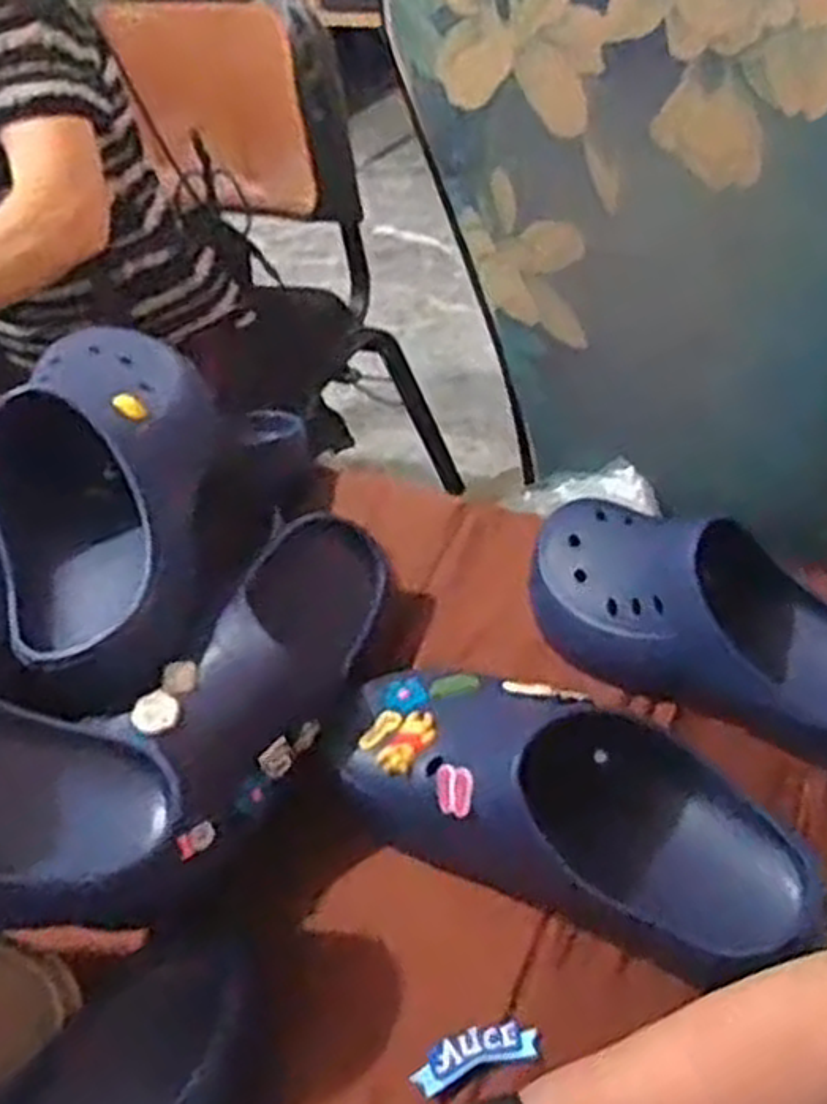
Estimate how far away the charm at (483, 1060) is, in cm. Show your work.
Opposite edges: (409, 1082), (539, 1031)
Real size ≈ 7.2 cm
Size in the image = √((539 − 409)² + (1082 − 1031)²) = 140 px
Focal length ≈ 1060 px
Depth = focal length × real size / size in the image = 1060 × 7.2 / 140 = 54.5 cm
